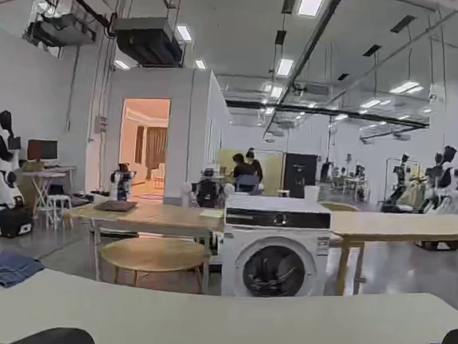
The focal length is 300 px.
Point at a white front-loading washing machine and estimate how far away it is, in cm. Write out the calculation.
Location: (275, 244)
Opposite edges: (220, 244), (329, 247)
Size in the image = sqrt((329 - 220)^2 + (247 - 244)^2) = 109 px
Actual size: about 59.4 cm
Distance from the camera = focal length * actual size / size in the image = 300 * 59.4 / 109 = 163.5 cm
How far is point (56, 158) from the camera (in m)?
4.870
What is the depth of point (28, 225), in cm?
299.3
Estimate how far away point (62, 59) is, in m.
5.121
